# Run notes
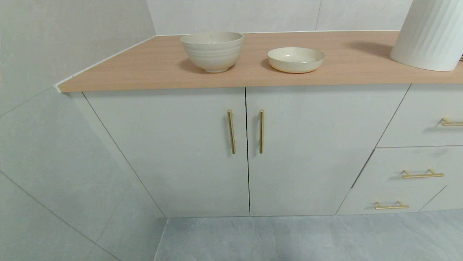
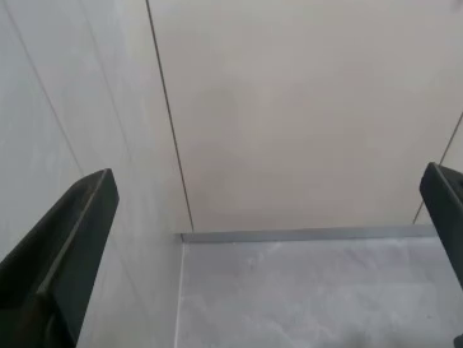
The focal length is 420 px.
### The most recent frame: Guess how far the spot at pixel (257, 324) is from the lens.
about 700 millimeters

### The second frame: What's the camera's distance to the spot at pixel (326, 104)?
about 524 millimeters

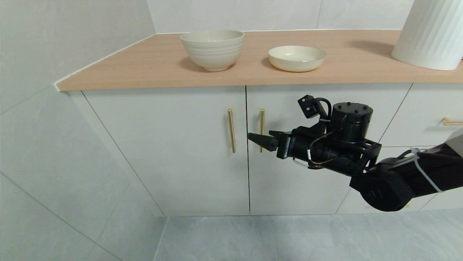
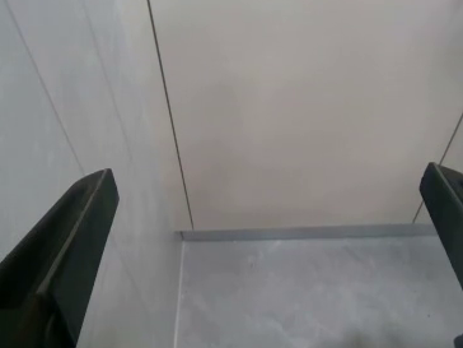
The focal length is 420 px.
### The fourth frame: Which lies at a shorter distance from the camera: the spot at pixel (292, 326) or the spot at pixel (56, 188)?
the spot at pixel (56, 188)

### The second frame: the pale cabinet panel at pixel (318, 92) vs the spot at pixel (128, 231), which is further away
the pale cabinet panel at pixel (318, 92)

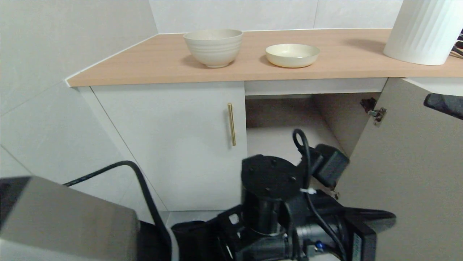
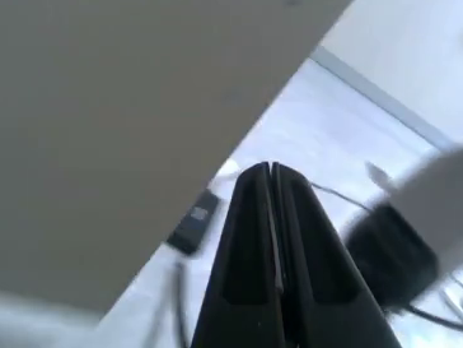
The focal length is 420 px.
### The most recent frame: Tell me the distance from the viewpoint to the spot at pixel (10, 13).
about 302 millimeters

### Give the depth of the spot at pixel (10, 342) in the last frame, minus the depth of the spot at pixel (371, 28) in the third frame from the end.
206 millimeters

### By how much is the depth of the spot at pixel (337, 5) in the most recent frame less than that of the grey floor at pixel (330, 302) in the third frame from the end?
389 millimeters

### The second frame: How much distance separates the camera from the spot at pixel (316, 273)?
about 764 millimeters

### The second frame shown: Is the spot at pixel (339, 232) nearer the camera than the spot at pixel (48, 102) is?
no

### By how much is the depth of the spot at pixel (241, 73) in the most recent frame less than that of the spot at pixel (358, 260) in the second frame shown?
419 millimeters

